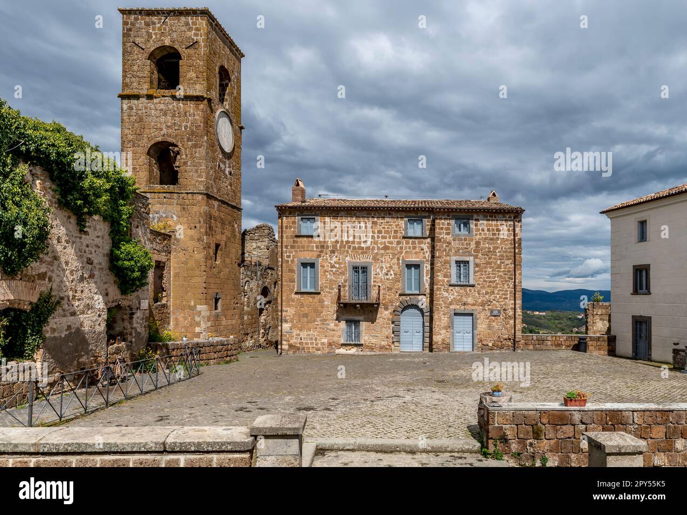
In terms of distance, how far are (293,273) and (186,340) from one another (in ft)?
23.0

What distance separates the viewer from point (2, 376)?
9687 millimetres

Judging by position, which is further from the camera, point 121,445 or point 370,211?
point 370,211

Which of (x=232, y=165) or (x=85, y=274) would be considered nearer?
(x=85, y=274)

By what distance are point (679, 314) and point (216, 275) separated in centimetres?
2131

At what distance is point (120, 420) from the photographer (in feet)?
30.8

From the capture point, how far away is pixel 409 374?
53.1ft

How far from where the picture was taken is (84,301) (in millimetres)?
12687

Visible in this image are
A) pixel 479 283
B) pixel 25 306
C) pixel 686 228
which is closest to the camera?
pixel 25 306

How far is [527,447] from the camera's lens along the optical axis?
7404 mm

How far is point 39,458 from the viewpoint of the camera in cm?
447

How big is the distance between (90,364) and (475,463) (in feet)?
37.5

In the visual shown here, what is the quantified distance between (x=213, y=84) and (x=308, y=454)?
19923 millimetres

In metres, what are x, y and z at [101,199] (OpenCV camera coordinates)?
(-7.47, -1.79, 13.13)

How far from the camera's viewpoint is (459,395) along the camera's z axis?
12471 mm

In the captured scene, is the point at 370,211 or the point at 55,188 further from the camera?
the point at 370,211

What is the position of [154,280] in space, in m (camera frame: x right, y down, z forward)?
(-8.69, 1.08, 19.60)

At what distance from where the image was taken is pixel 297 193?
23837 mm

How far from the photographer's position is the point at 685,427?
7.73 meters

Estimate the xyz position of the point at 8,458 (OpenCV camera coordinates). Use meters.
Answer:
(-3.51, 2.11, 4.46)

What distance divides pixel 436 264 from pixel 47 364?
1762 cm

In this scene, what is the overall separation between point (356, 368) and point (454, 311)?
7690 mm
